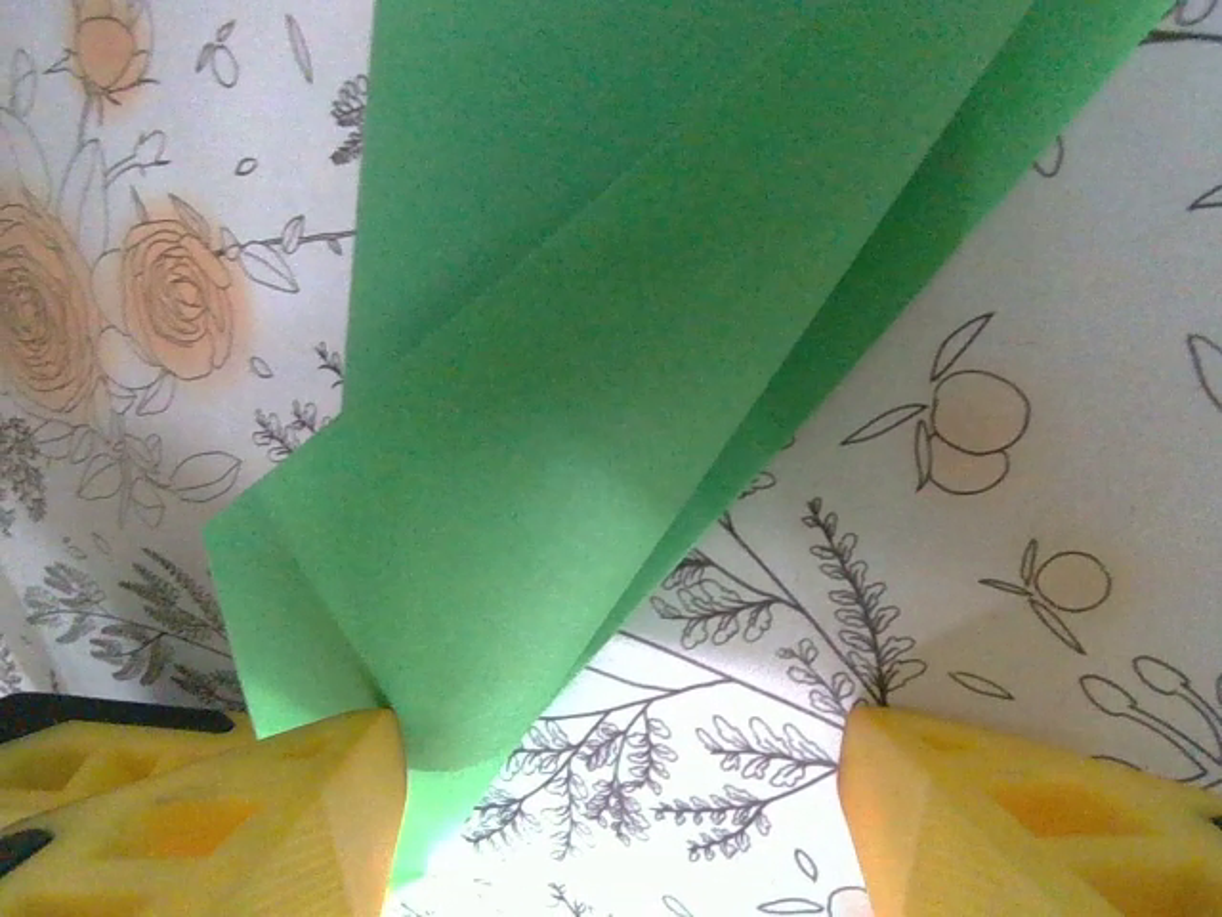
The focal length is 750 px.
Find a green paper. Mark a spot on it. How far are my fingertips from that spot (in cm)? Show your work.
Where the fingertips would meet: pixel (626, 742), depth ≈ 9.3 cm
Green paper: pixel (566, 392), depth ≈ 8.4 cm
Forward = object depth - fingertip depth = 8.4 - 9.3 = -0.9 cm
Right of the fingertips ≈ -0.7 cm
Down from the fingertips ≈ -4.3 cm
Distance = √(forward² + right² + down²) = √((-0.9)² + (-0.7)² + (-4.3)²) = 4.4 cm
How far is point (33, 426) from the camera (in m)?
0.149
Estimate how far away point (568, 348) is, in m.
0.083
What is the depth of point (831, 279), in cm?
7.5
